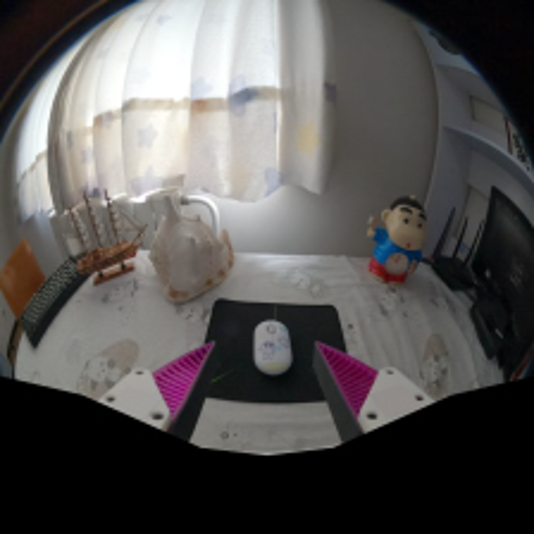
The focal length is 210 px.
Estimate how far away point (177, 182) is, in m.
0.637
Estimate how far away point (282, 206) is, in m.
0.704
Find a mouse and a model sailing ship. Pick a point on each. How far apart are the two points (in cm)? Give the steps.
Mouse: pixel (272, 356), depth ≈ 29.4 cm
Model sailing ship: pixel (108, 263), depth ≈ 39.7 cm
Offset across the image ≈ 42.0 cm
Depth offset = 39.7 - 29.4 = 10.3 cm
Straight-line distance = √(offset across the image² + depth offset²) = √(42.0² + 10.3²) = 43.2 cm
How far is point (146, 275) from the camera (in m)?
0.452
